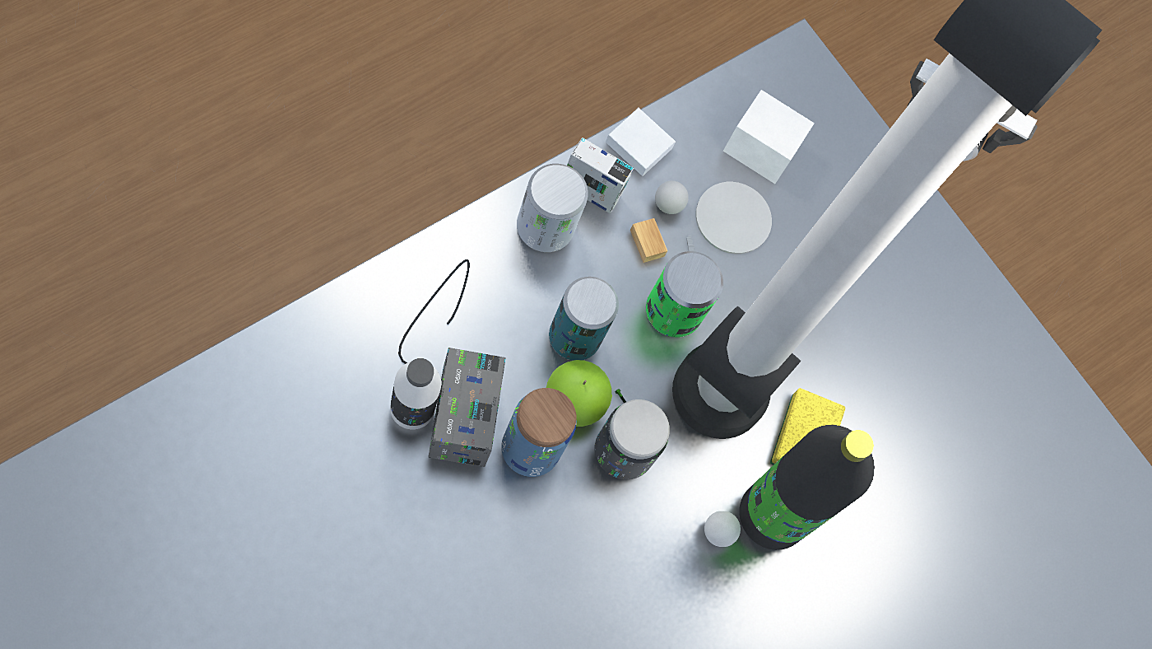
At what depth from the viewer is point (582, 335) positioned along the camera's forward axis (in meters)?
1.813

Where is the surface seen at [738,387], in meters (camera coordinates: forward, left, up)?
(1.768, -0.186, -0.072)

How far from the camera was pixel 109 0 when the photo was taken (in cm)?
279.3

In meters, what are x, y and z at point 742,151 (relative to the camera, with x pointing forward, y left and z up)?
(2.013, -0.218, 0.225)

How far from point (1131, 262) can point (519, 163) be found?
1191mm

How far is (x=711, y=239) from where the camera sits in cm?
198.5

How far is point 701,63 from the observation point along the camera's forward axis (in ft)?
9.688

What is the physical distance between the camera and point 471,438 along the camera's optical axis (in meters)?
1.768

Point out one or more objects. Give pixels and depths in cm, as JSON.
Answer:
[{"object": "ball", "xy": [722, 529], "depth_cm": 181.3}, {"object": "jar", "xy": [539, 431], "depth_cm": 171.7}]

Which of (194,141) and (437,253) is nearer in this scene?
(437,253)

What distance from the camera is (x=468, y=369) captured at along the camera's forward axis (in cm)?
179.6

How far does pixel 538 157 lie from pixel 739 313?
1.111 metres

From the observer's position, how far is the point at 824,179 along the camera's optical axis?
204.9cm

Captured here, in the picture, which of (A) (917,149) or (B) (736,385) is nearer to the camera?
(A) (917,149)

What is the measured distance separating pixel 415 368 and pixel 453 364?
88mm

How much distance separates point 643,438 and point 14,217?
4.504 ft

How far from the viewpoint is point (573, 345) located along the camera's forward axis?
1.849 m

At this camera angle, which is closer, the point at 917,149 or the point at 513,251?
the point at 917,149
